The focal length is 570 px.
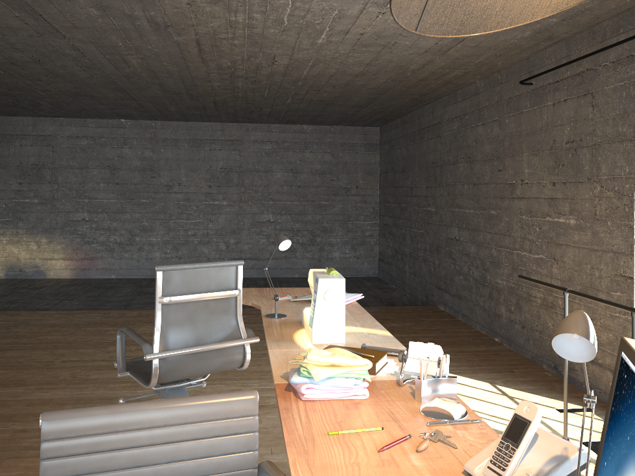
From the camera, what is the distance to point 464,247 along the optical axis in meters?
6.17

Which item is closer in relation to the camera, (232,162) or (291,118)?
(291,118)

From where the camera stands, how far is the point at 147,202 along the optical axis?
9393 mm

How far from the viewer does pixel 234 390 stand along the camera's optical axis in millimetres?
4004

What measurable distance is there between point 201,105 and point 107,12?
158 inches

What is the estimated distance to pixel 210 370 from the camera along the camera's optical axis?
2736 mm

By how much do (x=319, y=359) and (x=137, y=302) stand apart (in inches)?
243

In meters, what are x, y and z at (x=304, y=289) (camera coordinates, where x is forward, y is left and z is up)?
(3.68, 0.08, -0.32)

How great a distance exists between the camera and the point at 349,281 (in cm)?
945

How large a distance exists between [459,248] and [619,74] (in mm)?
2976

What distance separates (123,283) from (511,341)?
19.6ft

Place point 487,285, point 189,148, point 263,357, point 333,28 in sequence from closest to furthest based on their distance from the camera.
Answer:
point 333,28 < point 263,357 < point 487,285 < point 189,148

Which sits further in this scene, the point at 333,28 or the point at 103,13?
the point at 333,28

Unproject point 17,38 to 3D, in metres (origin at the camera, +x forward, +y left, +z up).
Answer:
(4.29, 2.33, 1.54)

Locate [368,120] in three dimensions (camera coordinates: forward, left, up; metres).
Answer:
(8.88, -0.80, 1.85)

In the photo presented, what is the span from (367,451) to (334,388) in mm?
337

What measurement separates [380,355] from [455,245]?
458cm

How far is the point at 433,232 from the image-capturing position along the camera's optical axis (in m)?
7.15

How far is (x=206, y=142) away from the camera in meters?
9.44

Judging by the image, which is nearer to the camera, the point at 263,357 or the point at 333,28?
the point at 333,28

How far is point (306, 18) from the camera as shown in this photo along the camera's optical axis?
370 centimetres

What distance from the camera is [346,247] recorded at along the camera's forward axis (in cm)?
990

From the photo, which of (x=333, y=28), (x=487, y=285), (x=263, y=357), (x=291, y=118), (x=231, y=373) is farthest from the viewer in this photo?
(x=291, y=118)
